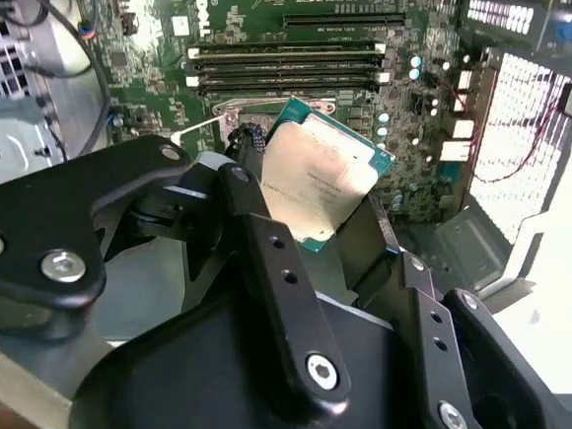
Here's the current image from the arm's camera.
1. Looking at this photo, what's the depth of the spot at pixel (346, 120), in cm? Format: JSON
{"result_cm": 33.5}
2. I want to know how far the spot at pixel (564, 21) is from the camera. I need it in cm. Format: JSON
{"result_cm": 19.1}
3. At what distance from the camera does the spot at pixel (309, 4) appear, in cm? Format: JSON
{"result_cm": 28.6}
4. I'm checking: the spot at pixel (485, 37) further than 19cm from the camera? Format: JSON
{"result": true}
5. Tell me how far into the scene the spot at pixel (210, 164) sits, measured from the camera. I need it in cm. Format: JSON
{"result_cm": 12.4}
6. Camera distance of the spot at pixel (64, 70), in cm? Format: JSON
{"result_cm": 32.2}
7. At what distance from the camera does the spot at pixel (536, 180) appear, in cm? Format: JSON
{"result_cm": 23.2}
